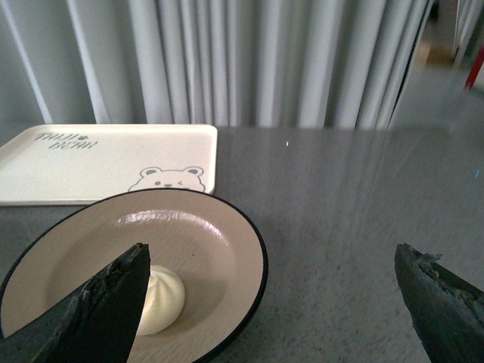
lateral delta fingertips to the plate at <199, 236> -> From here, 0.055 metres to the left.
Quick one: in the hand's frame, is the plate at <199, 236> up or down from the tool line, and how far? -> Move 0.143 metres down.
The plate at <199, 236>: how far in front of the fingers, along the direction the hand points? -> 0.181 metres along the approach axis.
